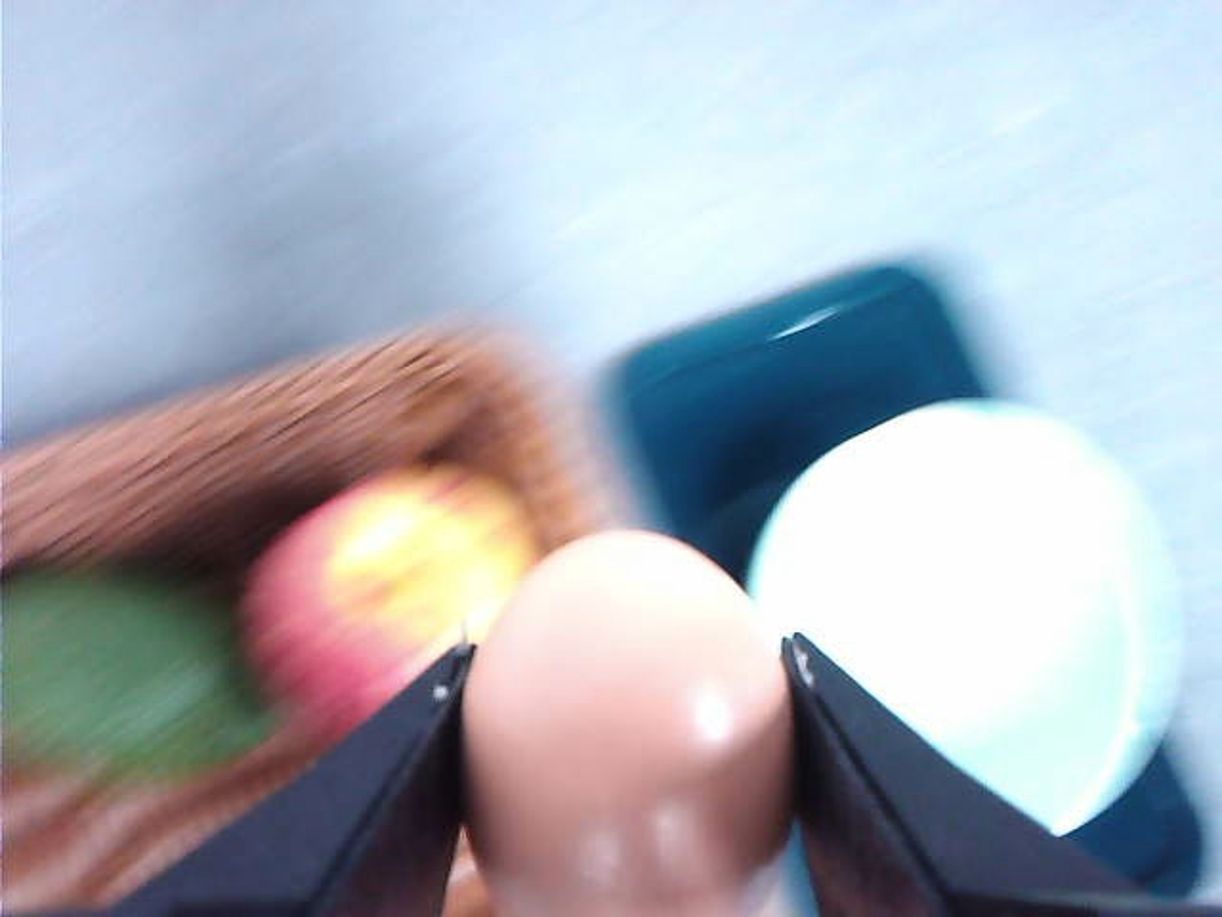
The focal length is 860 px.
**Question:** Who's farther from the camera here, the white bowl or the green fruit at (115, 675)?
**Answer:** white bowl

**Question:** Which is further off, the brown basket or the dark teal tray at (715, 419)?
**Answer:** dark teal tray

